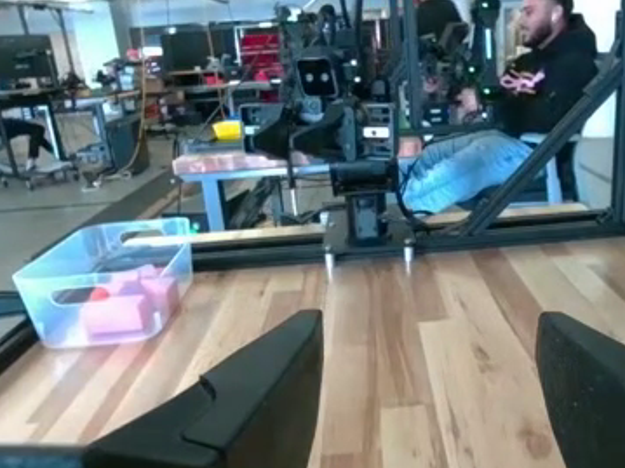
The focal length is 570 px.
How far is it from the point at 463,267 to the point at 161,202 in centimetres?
407.6

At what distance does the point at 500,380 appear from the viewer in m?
0.456

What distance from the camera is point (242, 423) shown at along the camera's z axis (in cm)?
6.4

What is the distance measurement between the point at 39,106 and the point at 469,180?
5.038 meters

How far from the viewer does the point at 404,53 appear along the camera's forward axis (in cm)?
60.7

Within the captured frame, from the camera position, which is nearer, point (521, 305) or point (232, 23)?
point (521, 305)

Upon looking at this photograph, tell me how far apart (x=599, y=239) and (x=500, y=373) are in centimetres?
37.8

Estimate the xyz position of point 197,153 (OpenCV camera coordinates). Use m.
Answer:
(-0.365, -0.261, 1.909)

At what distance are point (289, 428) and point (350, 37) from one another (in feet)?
2.003

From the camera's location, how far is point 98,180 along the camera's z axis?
5409 millimetres

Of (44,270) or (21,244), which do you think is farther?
(21,244)

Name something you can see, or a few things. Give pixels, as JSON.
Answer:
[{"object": "clear plastic bin", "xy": [108, 279]}]

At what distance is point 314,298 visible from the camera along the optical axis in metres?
0.671

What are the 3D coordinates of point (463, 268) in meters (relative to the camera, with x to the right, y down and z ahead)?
(0.193, 0.044, 0.696)

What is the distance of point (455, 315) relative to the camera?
1.898 feet

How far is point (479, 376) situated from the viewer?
46.6 centimetres

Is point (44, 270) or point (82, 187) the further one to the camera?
point (82, 187)

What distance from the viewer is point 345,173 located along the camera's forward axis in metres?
0.755
